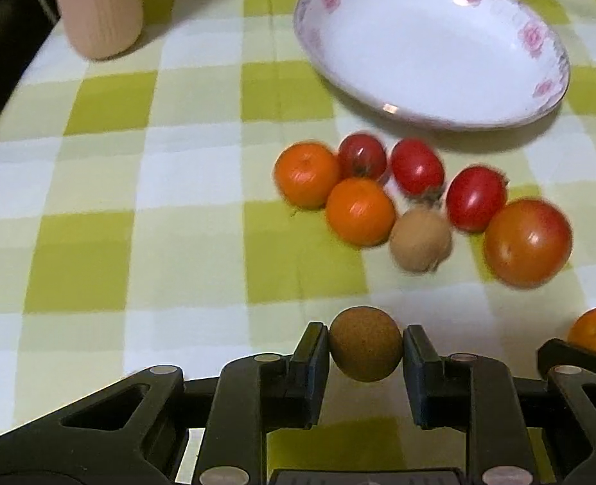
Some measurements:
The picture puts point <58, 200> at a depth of 23.7 cm.
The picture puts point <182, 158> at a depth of 25.5 cm.
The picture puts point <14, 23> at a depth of 31.1 cm.
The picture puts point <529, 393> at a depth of 8.8 cm.
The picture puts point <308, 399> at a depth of 10.5 cm.
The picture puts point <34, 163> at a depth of 25.0 cm.
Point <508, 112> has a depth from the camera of 26.5 cm.
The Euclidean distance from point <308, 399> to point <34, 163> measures 22.9 cm.
